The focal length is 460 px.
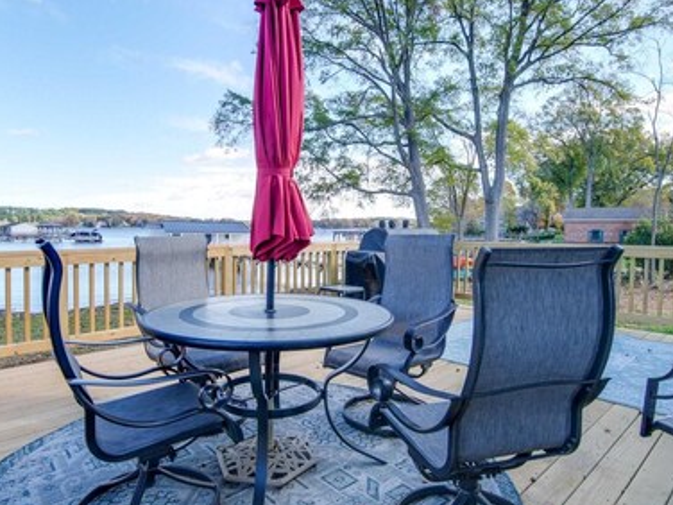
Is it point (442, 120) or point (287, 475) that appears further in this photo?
point (442, 120)

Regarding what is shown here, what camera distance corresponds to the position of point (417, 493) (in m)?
2.09

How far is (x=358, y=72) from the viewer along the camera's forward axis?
35.4ft

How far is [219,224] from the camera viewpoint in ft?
22.7

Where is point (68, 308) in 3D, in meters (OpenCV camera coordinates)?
(-2.81, 0.58, 4.59)

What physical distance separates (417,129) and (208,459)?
31.2ft

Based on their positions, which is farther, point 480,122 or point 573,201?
point 573,201

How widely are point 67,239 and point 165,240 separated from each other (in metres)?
1.85

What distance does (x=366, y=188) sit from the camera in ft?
38.7

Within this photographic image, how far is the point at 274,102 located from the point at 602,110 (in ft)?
46.8

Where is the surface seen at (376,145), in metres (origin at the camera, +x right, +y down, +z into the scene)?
(0.93, -2.64, 11.29)

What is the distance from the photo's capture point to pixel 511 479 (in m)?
2.37

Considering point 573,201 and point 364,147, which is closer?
point 364,147

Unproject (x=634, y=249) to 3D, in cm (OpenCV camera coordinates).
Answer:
(336, -4, 543)

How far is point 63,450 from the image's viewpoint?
2.43m

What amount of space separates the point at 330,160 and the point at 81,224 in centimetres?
701

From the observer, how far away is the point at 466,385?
1435 millimetres

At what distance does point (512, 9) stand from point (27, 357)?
34.8 ft

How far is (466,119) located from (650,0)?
158 inches

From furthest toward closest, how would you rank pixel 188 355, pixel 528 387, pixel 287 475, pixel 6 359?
1. pixel 6 359
2. pixel 188 355
3. pixel 287 475
4. pixel 528 387

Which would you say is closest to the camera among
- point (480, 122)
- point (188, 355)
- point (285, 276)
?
point (188, 355)

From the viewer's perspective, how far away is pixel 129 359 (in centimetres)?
413

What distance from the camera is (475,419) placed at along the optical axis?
5.02 feet
